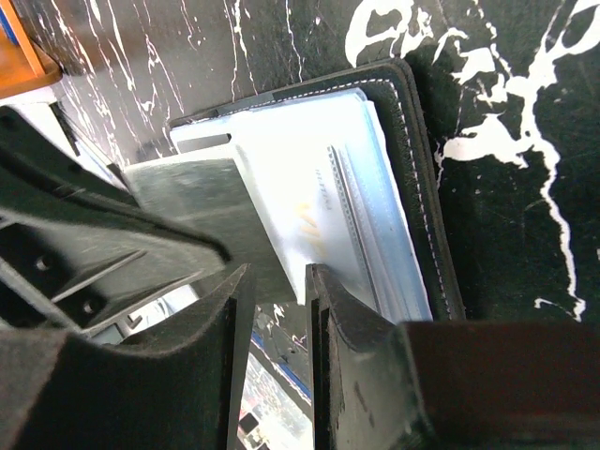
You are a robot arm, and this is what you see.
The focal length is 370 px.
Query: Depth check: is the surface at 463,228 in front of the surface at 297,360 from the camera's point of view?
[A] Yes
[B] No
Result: [A] Yes
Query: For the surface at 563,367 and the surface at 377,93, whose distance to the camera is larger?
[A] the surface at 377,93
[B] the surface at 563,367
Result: [A] the surface at 377,93
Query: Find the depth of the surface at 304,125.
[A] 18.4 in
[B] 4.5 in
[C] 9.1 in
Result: [B] 4.5 in
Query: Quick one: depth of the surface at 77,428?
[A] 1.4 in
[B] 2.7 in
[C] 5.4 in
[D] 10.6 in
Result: [A] 1.4 in
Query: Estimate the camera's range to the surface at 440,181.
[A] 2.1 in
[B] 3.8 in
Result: [B] 3.8 in
